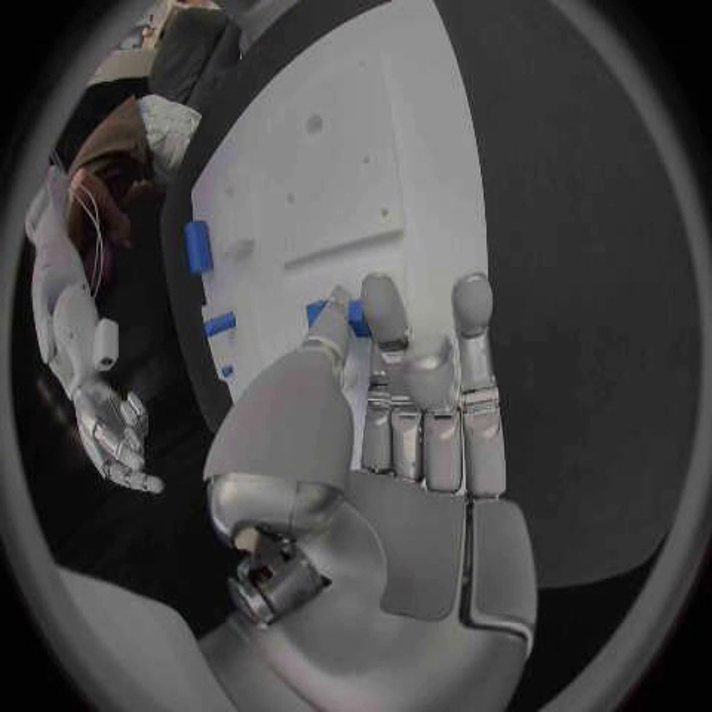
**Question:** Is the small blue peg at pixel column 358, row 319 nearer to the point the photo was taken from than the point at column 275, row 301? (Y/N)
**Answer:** Y

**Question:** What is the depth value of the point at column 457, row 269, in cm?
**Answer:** around 10.9 centimetres

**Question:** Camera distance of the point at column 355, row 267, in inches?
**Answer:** around 5.4 inches

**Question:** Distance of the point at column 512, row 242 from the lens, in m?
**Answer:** around 0.089 metres

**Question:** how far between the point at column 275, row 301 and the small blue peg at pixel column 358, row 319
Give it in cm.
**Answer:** around 10.5 centimetres

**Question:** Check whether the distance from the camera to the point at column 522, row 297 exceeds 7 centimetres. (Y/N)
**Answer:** Y

